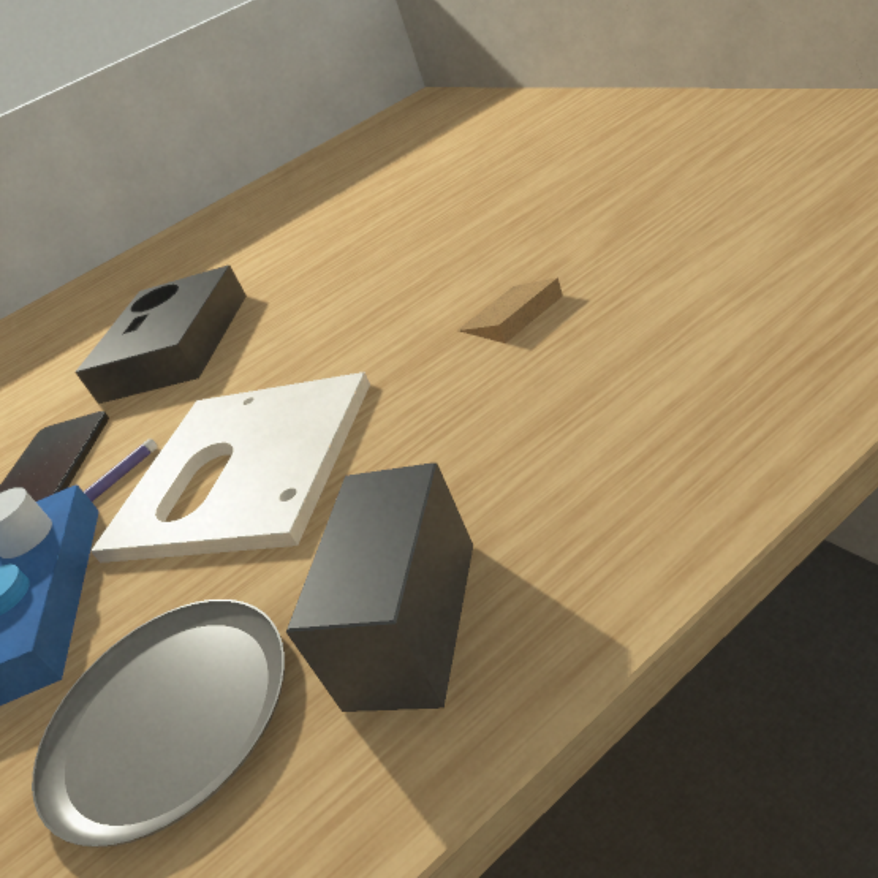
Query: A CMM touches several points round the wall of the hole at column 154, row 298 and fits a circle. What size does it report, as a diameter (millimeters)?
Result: 53
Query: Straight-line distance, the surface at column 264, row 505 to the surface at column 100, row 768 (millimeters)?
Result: 174
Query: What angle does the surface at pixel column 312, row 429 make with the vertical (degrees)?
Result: 90
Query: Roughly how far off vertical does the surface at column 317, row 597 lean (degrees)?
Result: 90
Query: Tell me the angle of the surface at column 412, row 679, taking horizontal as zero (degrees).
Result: 90
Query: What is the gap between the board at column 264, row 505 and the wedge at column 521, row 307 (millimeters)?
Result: 82
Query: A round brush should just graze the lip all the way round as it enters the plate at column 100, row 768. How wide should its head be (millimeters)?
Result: 135
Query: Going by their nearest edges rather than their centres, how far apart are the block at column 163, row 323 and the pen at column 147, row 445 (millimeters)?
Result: 95
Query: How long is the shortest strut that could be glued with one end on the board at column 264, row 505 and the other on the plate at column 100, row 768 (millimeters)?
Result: 47
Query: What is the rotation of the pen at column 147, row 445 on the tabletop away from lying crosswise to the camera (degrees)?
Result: 51
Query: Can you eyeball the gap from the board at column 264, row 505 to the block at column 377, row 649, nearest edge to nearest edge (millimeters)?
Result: 67
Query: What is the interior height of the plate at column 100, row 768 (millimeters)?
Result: 8
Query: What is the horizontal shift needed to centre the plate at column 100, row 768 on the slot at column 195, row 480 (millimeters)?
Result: 191
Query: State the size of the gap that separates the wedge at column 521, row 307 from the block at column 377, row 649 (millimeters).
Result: 203
